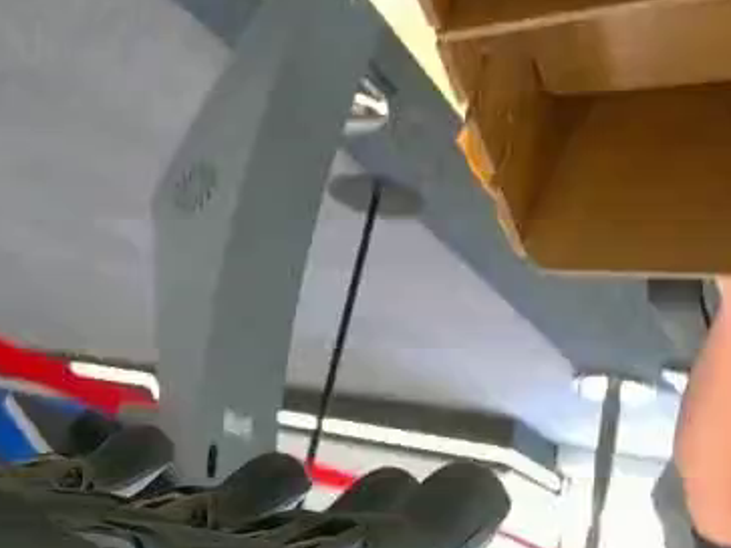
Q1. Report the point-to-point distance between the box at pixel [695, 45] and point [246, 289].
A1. 1050 mm

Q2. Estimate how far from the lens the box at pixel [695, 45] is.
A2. 266 mm

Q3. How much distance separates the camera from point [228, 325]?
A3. 1241 mm

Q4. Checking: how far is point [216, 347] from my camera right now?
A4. 1222 mm

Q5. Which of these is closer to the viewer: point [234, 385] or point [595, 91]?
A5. Point [595, 91]

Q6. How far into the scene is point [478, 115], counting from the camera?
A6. 267 mm

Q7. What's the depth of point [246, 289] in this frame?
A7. 1277 mm

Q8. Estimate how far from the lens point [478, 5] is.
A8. 231 mm

